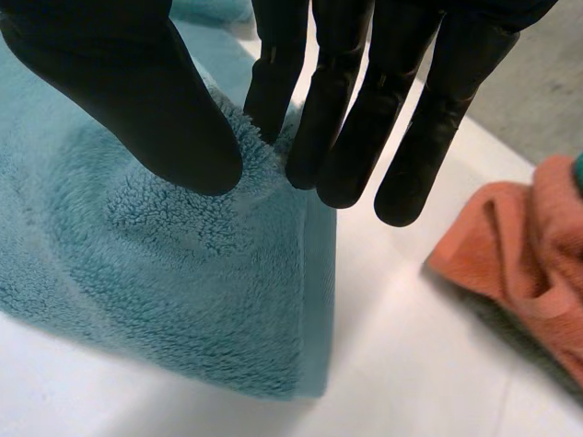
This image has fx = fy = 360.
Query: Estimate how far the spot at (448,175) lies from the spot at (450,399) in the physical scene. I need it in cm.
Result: 28.4
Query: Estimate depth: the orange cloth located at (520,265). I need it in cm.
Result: 26.4
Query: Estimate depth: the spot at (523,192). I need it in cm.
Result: 34.0
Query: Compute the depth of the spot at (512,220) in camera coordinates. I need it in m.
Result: 0.301
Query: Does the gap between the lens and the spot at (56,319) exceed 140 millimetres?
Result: yes
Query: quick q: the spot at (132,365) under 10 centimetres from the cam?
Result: no
